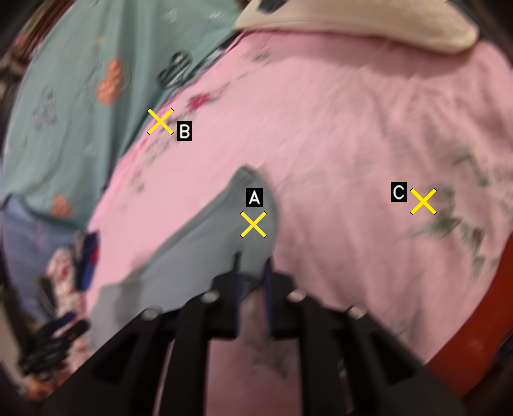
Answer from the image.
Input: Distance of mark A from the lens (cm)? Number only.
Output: 14.2
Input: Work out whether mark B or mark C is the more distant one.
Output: mark B
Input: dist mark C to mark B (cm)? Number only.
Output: 65.6
